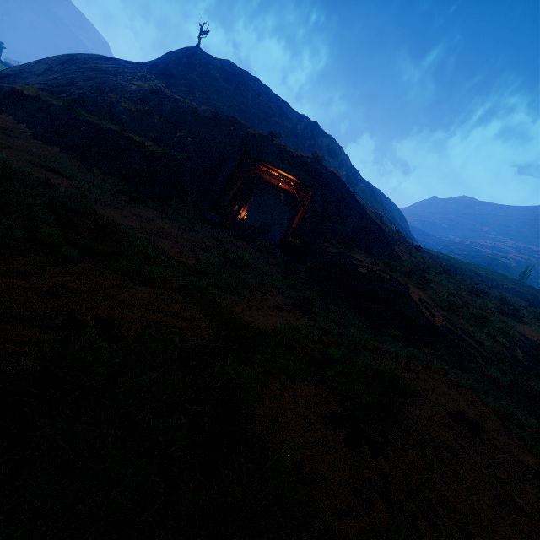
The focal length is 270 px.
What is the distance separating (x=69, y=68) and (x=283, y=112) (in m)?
29.2

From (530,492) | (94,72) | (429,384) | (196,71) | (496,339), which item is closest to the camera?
(530,492)

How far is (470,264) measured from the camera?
52.7 m

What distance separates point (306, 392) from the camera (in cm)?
310

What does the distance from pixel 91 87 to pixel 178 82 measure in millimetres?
17546

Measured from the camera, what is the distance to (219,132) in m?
20.7

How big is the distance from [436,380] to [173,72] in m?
48.2

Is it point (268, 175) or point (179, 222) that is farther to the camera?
point (268, 175)

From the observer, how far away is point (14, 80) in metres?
28.8

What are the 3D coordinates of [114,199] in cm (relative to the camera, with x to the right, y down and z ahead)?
(-543, -246, 941)

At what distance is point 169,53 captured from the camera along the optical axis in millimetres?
41125

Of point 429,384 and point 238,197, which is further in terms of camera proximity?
point 238,197

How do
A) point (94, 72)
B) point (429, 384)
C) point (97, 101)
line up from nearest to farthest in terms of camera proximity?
point (429, 384) < point (97, 101) < point (94, 72)

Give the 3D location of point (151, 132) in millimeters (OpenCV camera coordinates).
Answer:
(-7903, -9197, 18000)

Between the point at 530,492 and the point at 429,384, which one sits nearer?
the point at 530,492

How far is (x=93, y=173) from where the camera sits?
1132cm

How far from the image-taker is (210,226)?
592 inches

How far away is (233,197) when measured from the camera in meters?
19.2

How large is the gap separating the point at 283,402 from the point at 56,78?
1392 inches

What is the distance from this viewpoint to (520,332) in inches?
488

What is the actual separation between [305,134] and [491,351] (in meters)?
47.1

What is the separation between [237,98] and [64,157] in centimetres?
3579

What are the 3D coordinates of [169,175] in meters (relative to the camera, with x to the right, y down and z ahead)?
(-5.44, -5.08, 14.58)
